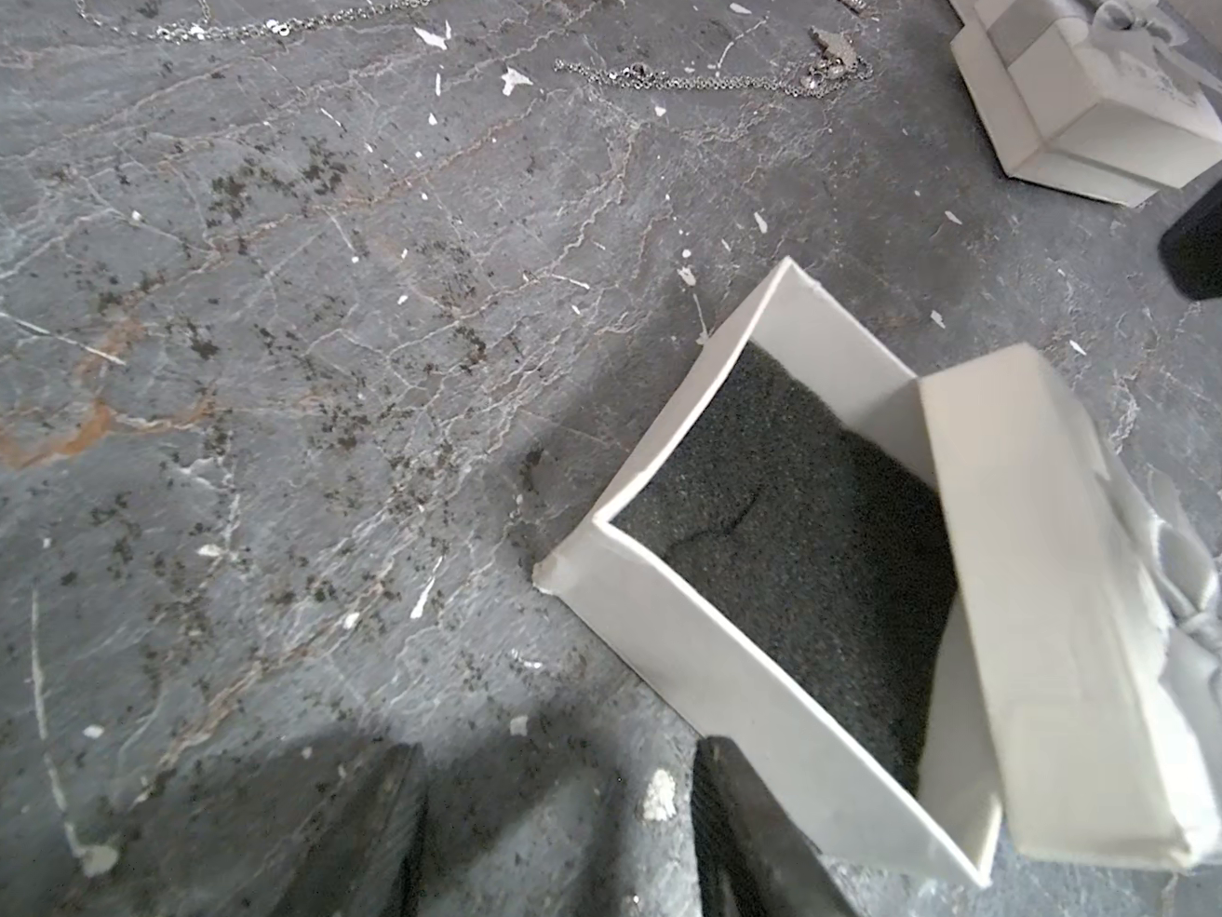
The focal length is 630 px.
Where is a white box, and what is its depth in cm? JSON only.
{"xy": [1110, 111], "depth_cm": 21.4}
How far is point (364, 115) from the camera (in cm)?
15.4
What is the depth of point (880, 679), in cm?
12.9
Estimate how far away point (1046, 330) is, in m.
0.20
